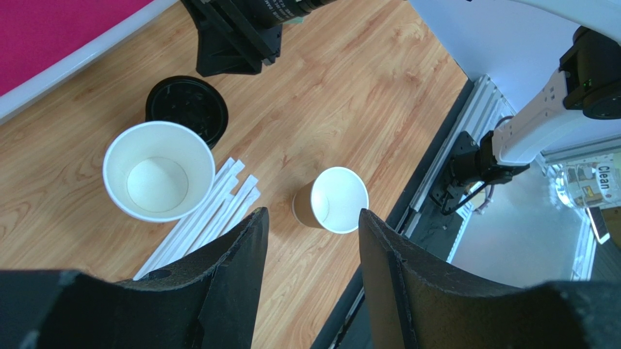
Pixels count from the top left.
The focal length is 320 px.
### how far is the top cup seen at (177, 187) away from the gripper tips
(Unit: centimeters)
25.5 centimetres

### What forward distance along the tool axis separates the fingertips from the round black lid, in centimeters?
23.0 centimetres

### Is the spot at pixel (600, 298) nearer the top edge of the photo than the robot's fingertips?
no

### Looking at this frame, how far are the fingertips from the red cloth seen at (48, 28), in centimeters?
34.1 centimetres

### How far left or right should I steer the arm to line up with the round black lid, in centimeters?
15.7 centimetres to the left

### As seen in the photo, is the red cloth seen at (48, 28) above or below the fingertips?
above

